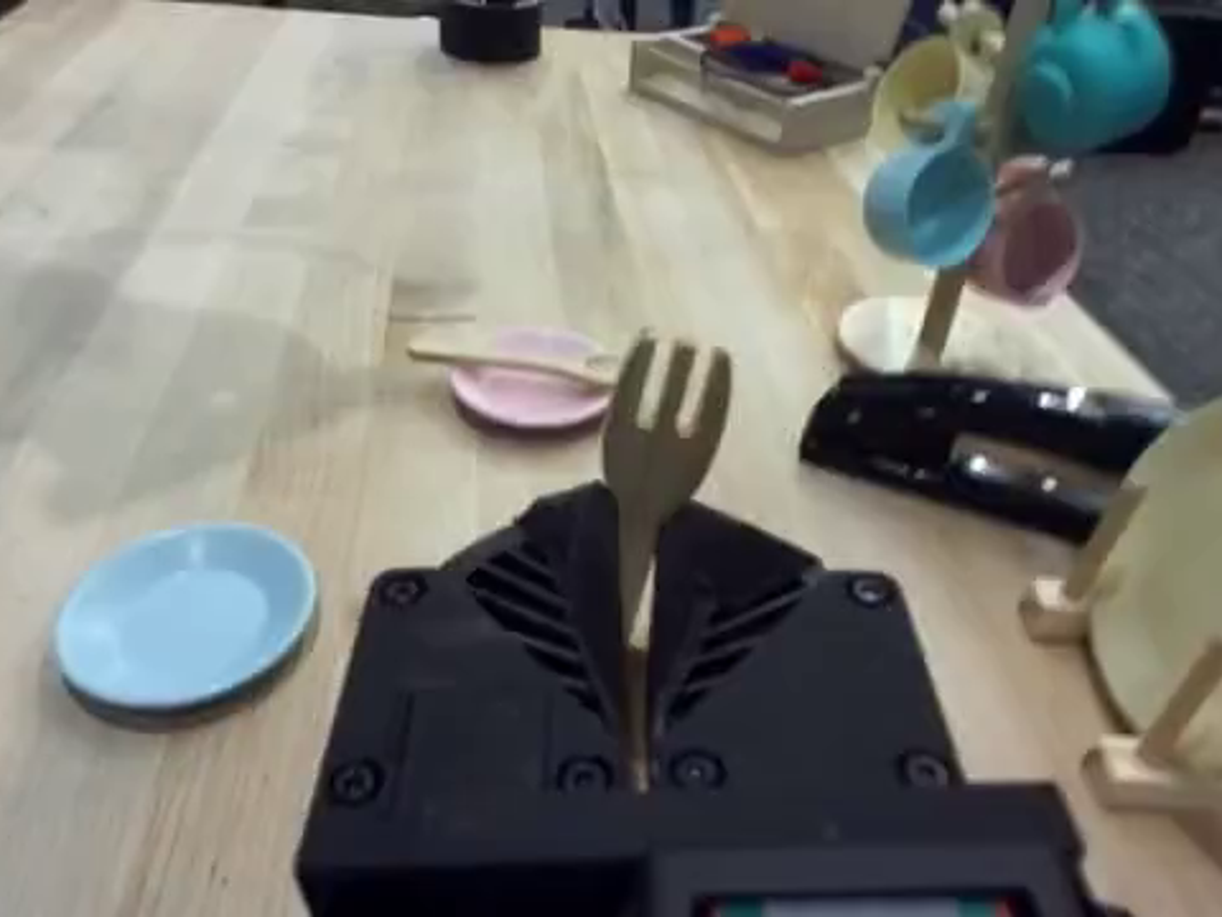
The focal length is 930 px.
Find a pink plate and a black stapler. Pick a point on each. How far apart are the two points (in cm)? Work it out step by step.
Pink plate: at (525, 398), depth ≈ 42.5 cm
Black stapler: at (1017, 449), depth ≈ 38.2 cm
Offset in the image plane ≈ 20.8 cm
Depth offset = 42.5 - 38.2 = 4.3 cm
Total distance = √(offset in the image plane² + depth offset²) = √(20.8² + 4.3²) = 21.2 cm
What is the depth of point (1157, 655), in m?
0.30
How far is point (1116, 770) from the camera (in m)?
0.28
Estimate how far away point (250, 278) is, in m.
0.50
